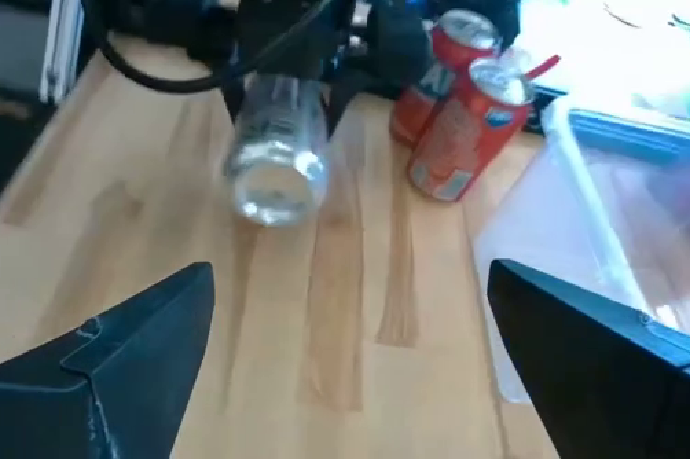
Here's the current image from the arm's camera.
Suppose the camera faces due south. Is the silver can @ (275, 162) on the east or west side of the red soda can @ (465, 37)? East
In a mirrored, selfie-style preview of this shot, which way from the silver can @ (275, 162) is the red soda can @ (465, 37): left or right? Left
Zoomed in at the top of this image and scrolling down, which of the silver can @ (275, 162) or the red soda can @ (465, 37) comes into view first? The red soda can
